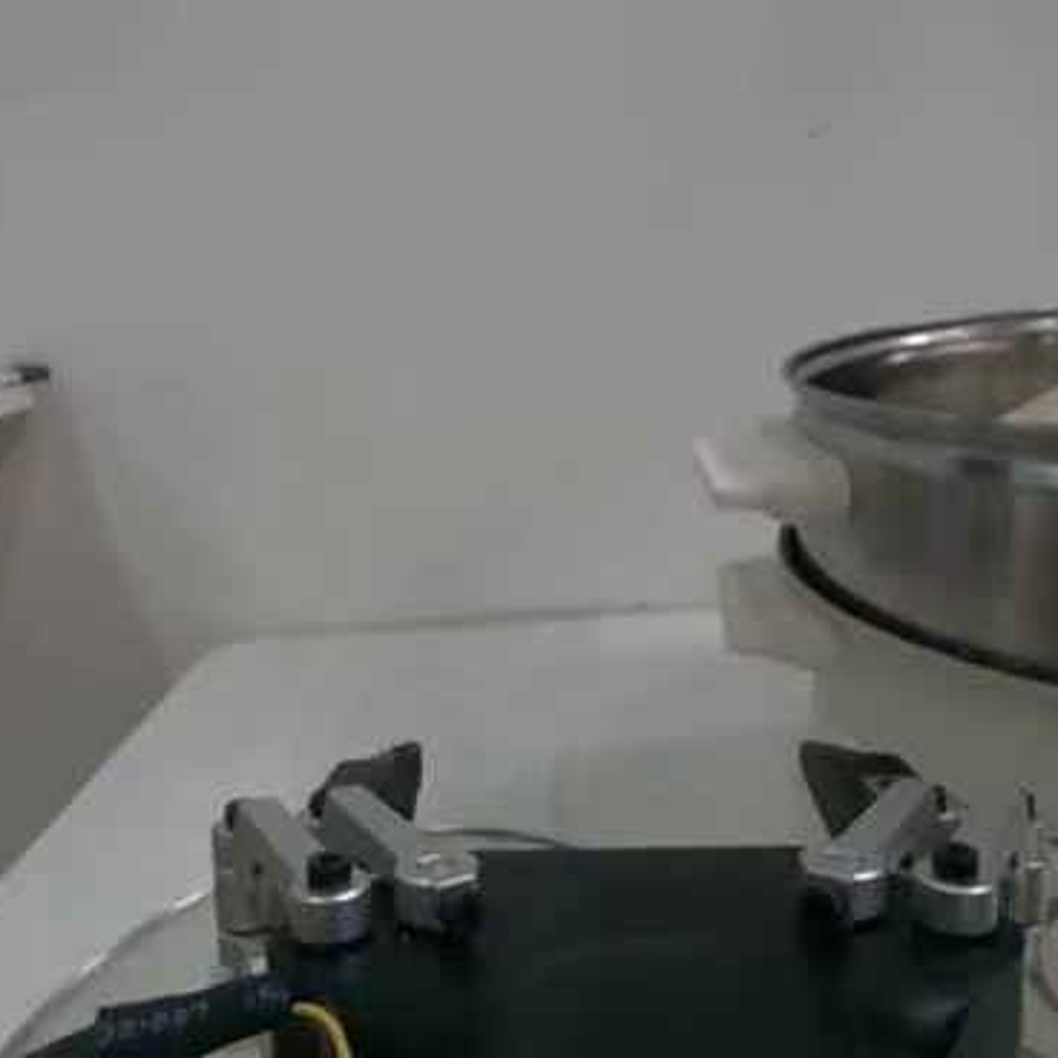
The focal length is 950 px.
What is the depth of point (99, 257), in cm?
65.0
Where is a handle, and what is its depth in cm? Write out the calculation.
Location: (769, 472)
Edge pixels: (708, 488), (837, 460)
Size in the image = sqrt((837 - 708)^2 + (488 - 460)^2) = 132 px
Actual size ≈ 4.3 cm
Depth = focal length * actual size / size in the image = 950 * 4.3 / 132 = 30.9 cm
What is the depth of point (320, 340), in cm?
66.5
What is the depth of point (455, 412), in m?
0.678
